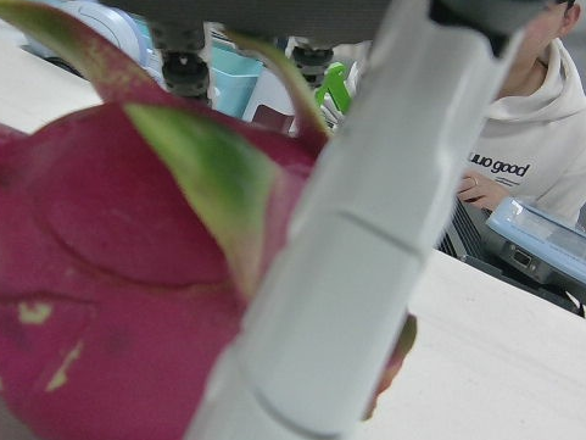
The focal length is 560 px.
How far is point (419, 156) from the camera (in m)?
0.065
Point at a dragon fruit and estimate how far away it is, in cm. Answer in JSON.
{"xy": [118, 230], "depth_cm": 11.3}
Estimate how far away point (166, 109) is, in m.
0.101
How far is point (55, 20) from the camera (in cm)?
14.7
